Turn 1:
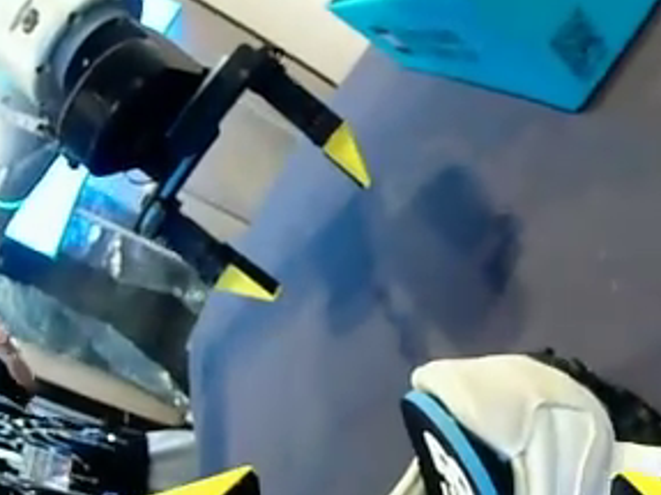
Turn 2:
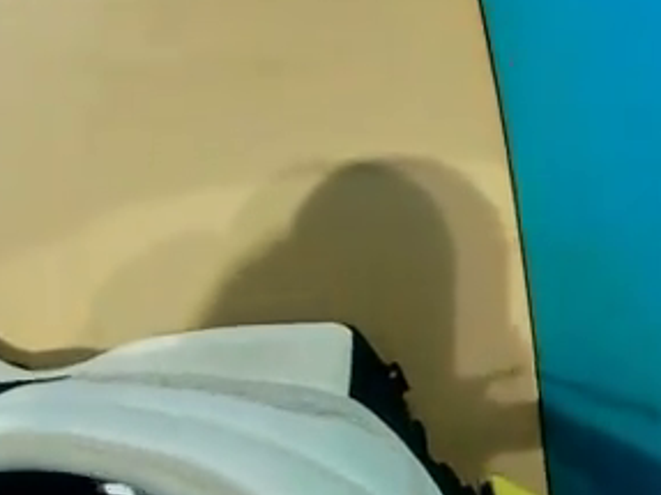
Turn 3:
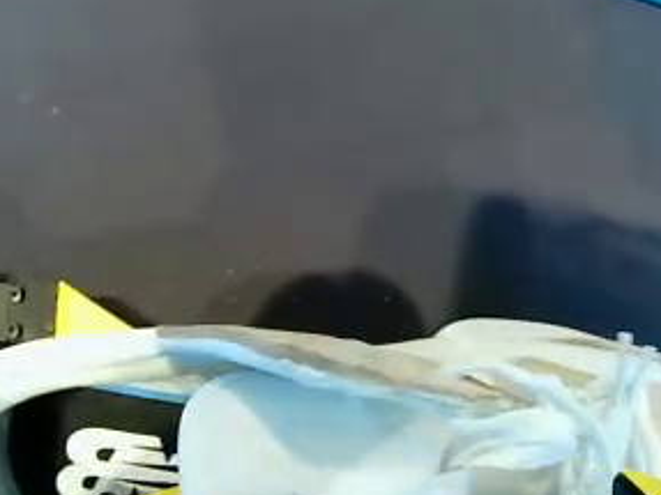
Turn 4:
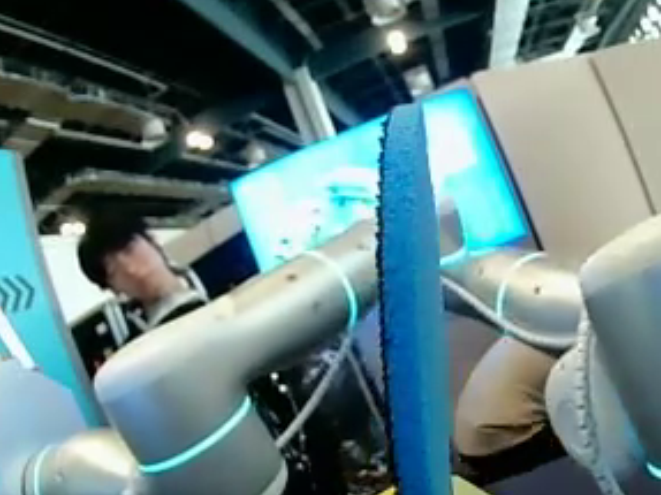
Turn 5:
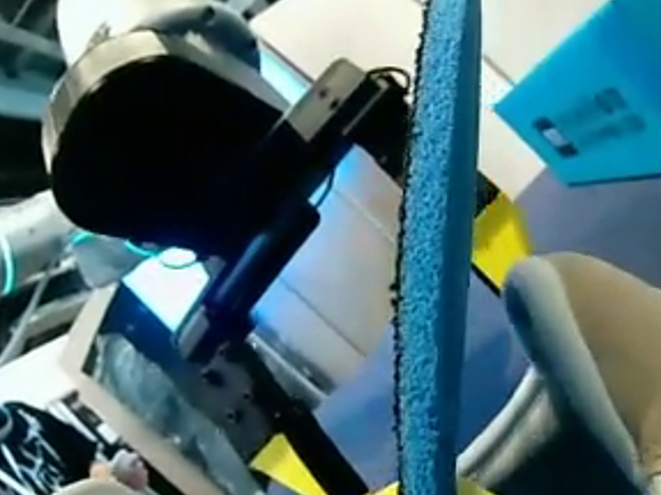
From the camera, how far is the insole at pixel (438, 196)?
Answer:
0.072 m
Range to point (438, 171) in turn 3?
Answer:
0.209 m
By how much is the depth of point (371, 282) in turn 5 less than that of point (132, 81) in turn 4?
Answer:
3.478 m
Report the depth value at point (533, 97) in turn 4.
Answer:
1.880 m
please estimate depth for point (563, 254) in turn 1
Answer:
0.283 m
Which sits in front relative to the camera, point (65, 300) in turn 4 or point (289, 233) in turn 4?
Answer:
point (289, 233) in turn 4
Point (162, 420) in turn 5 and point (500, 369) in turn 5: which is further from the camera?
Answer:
point (162, 420) in turn 5
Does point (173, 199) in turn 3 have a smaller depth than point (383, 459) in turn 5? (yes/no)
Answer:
yes
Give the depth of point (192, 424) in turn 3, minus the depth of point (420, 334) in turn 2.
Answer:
-0.057 m
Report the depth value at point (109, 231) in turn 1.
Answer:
2.124 m
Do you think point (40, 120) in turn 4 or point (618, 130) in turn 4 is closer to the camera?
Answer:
point (618, 130) in turn 4
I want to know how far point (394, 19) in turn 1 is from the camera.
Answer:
0.430 m
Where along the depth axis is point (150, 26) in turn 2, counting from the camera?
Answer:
0.159 m
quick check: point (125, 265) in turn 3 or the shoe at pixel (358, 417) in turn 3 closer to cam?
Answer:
the shoe at pixel (358, 417) in turn 3
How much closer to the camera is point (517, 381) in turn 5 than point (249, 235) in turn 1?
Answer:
0.583 m
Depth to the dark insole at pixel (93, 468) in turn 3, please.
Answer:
0.134 m
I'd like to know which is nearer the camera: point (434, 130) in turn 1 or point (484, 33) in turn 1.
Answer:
point (484, 33) in turn 1
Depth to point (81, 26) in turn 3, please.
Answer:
0.212 m
